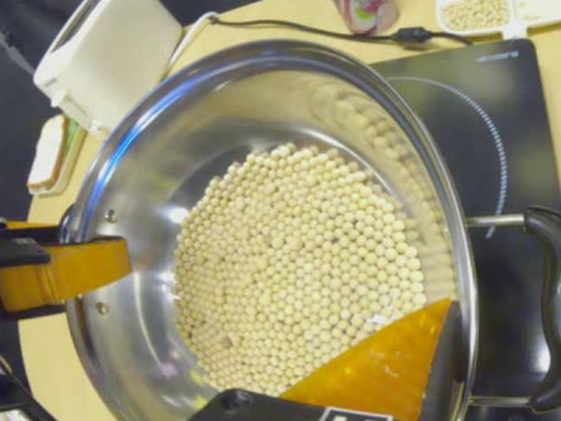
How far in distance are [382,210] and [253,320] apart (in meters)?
0.11

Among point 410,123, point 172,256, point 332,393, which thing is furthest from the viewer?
point 172,256

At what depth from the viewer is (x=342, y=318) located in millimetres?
228

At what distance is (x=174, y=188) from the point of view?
1.026 ft

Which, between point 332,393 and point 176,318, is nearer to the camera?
point 332,393

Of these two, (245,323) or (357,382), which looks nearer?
(357,382)

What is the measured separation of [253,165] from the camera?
285 millimetres

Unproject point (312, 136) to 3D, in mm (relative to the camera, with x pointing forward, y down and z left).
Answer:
(260, -48, -18)

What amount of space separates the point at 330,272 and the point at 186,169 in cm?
13.1

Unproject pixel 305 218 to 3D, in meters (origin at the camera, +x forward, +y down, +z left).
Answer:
(0.258, 0.005, -0.014)

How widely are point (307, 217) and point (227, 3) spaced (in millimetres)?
583

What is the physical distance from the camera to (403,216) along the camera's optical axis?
0.721ft

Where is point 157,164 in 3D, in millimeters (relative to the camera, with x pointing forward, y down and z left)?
(302, -29, 87)

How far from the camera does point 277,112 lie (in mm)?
262

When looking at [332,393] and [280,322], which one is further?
[280,322]

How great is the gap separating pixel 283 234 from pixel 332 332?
2.70 inches

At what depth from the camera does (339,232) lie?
24.3 cm

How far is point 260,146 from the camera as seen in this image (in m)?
0.28

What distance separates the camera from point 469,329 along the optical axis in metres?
0.13

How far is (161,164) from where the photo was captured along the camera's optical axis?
302 mm

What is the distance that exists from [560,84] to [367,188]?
209 mm

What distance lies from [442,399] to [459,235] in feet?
0.22

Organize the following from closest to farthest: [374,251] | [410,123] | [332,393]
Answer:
[332,393] < [410,123] < [374,251]
